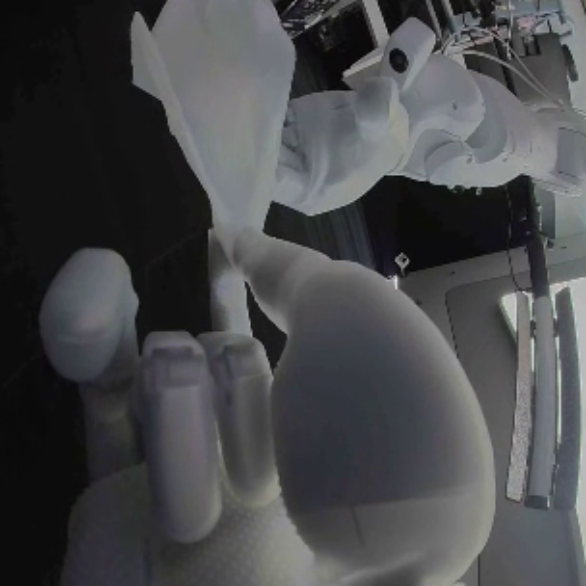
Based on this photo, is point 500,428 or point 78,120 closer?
point 78,120

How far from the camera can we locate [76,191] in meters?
0.362

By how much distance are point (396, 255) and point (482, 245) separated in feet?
3.346

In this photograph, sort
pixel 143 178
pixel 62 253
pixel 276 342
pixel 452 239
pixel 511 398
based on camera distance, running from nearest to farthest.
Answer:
pixel 62 253 < pixel 143 178 < pixel 276 342 < pixel 511 398 < pixel 452 239

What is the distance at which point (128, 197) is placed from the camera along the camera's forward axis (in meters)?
0.463

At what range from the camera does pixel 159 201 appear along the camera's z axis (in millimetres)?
534

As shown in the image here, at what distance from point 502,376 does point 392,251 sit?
173.2 cm

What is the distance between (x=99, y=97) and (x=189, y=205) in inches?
11.98

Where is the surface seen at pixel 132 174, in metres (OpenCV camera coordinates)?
(-0.343, -0.209, 0.474)

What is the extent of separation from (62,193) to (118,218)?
120 millimetres

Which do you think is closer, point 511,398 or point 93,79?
point 93,79

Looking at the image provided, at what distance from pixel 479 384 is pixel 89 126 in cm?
206.4

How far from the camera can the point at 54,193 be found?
1.070 ft

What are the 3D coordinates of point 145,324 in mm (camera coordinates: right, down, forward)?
(-298, 50, 473)

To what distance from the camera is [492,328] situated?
5.553 feet

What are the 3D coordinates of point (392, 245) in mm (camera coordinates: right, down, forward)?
(1139, -439, 2855)

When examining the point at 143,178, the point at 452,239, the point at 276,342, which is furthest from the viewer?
the point at 452,239

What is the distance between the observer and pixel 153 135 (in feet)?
1.733

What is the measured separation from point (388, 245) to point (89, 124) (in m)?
2.903

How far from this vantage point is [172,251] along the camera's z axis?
55.5 cm

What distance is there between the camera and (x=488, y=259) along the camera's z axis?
237.5cm

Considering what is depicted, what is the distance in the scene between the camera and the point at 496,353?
59.60 inches

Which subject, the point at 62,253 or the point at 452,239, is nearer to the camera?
the point at 62,253
